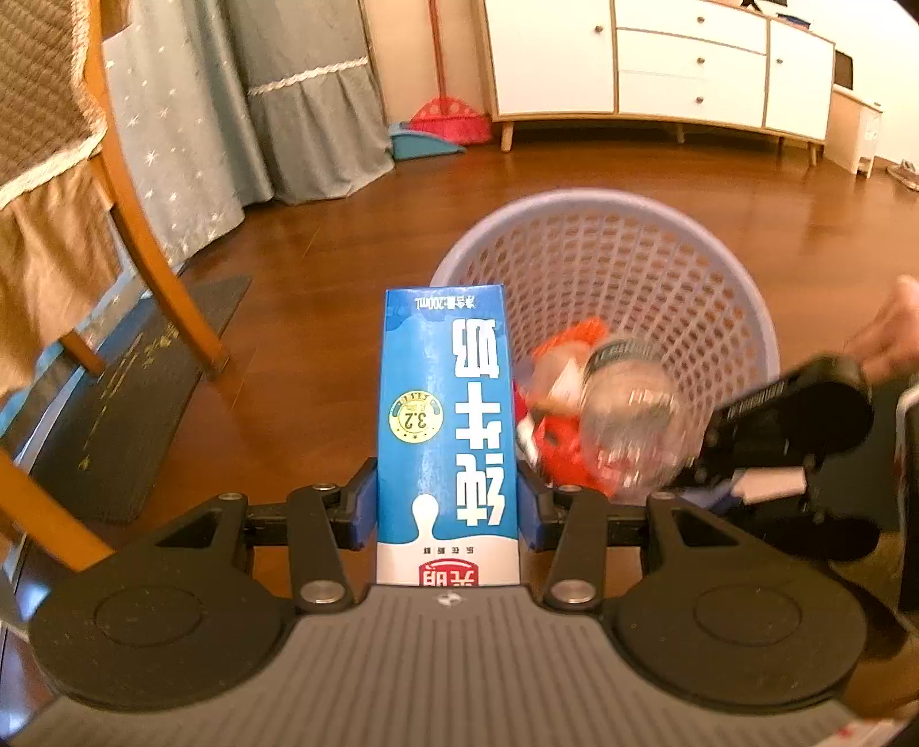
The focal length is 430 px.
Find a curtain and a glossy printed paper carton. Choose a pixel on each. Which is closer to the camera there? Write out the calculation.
Curtain: pixel (287, 115), depth ≈ 95.3 cm
Glossy printed paper carton: pixel (448, 425), depth ≈ 13.5 cm
Depths: 13.5 < 95.3
Answer: glossy printed paper carton
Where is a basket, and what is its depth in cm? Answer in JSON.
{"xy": [718, 287], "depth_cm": 27.2}
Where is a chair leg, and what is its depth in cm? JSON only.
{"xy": [155, 264], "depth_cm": 45.9}
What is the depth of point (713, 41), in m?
0.88
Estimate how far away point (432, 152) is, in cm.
126.7
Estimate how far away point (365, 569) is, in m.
0.37
